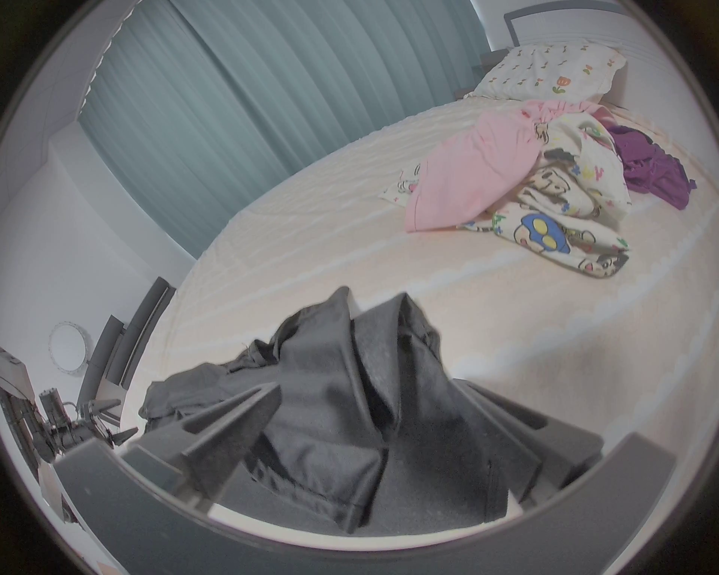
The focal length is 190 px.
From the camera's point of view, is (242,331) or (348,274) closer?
(348,274)

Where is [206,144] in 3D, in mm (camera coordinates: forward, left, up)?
(1045, 1187, 1121)

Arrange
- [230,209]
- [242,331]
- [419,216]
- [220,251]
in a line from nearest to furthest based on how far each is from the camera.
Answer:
[419,216] → [242,331] → [220,251] → [230,209]

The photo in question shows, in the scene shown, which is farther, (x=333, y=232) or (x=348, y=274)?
(x=333, y=232)

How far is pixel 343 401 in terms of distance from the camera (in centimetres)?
12.3

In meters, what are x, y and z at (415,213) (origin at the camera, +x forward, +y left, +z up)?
(0.204, -0.063, 0.083)

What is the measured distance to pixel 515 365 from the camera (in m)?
0.10

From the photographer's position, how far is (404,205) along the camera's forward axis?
0.25 meters

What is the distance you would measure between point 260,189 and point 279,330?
166.2cm

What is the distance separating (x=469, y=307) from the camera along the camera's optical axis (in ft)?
0.44

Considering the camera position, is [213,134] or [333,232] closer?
[333,232]

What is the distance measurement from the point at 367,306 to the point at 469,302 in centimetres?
8.9

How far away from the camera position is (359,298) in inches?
7.55

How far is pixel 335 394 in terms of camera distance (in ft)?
0.42

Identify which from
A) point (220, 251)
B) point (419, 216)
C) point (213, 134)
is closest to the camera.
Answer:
point (419, 216)

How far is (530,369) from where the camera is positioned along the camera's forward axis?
0.09m

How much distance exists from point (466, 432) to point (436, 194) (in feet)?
0.69

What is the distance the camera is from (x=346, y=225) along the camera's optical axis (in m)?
0.29

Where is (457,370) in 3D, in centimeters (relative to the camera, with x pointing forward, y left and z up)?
(11.4, -6.5, -5.4)

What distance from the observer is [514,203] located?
138mm

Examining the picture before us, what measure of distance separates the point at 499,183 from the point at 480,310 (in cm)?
11.1

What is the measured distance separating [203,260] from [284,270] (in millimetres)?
859

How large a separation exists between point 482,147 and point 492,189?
0.06 metres
